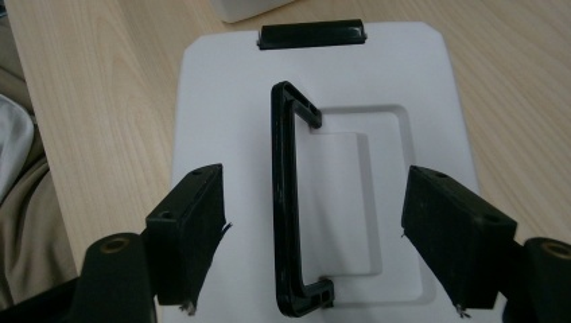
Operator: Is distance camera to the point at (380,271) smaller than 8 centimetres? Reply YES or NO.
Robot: NO.
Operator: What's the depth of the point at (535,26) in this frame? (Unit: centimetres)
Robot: Somewhere near 21.9 centimetres.
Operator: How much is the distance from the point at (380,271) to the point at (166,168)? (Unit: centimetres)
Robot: About 15.1 centimetres, straight-line.
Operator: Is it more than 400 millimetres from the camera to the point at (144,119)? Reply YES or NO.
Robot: NO.
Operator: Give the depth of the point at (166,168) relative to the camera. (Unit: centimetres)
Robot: It's roughly 20.2 centimetres from the lens.
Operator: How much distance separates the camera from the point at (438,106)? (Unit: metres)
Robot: The depth is 0.174 metres.
